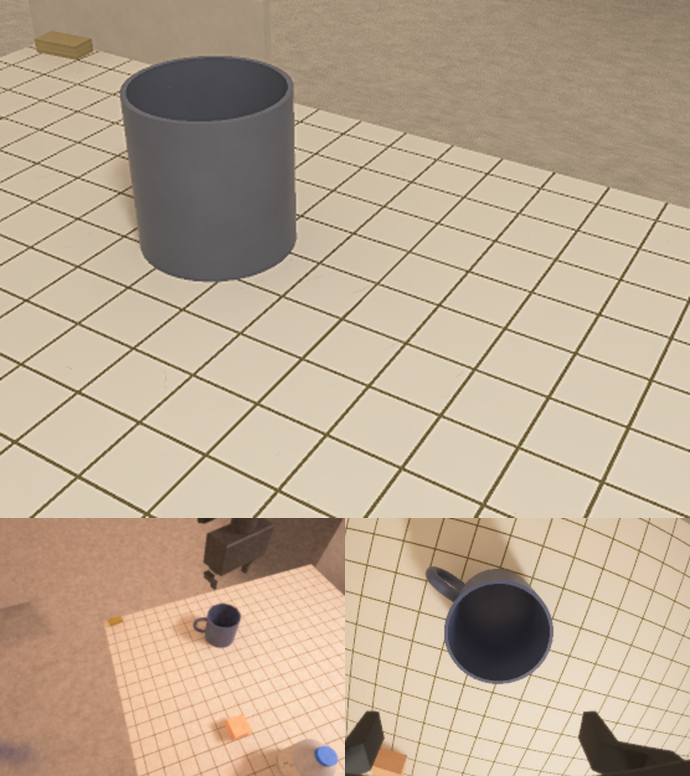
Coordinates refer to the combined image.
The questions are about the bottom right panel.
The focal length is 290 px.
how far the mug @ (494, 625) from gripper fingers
21.2 cm.
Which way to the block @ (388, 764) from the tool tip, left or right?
Left.
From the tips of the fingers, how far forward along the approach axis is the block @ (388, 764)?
18.8 cm.
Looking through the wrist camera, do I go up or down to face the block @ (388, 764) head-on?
Down.
